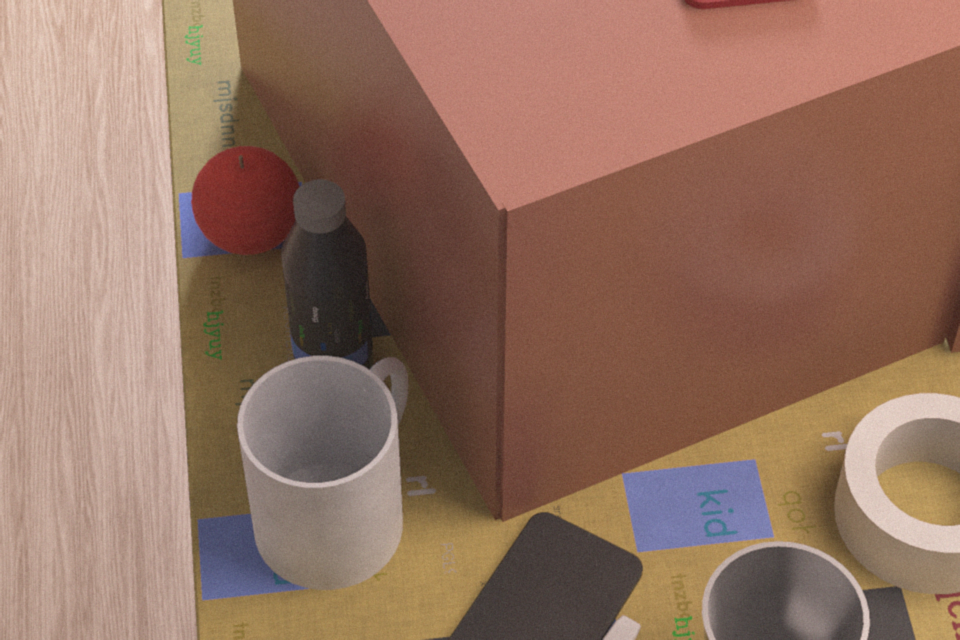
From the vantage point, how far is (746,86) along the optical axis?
1.13 m

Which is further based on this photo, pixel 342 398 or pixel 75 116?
pixel 75 116

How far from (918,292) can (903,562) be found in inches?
6.79

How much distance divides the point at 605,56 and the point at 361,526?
30.6cm

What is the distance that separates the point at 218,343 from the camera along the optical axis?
1.40m

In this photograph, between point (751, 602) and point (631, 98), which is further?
point (751, 602)

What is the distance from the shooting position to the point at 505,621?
1266 mm

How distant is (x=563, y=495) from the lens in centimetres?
132.5

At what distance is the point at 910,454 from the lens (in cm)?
133.5

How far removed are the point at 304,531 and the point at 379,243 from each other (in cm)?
20.1

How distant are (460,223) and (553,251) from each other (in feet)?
0.19

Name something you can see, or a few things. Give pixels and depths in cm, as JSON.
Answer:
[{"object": "bottle", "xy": [327, 278], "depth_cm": 128.4}]

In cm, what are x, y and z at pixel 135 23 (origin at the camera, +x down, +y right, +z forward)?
(-34.4, -39.9, 252.1)

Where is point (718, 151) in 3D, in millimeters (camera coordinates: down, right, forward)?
(-87, 123, 1124)

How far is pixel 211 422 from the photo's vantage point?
136.0 cm

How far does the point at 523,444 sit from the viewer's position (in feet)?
4.13

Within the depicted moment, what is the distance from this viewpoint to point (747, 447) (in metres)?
1.35

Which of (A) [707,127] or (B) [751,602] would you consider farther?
(B) [751,602]
